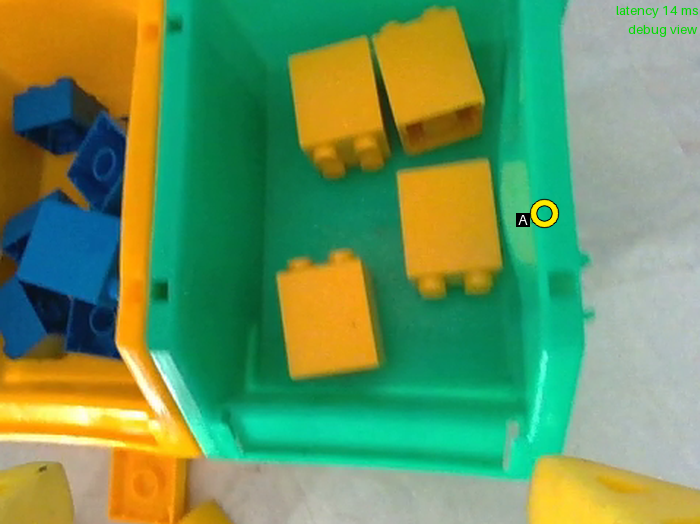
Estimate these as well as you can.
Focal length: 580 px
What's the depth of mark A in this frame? around 147 millimetres
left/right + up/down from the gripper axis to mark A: 64 millimetres right, 21 millimetres up
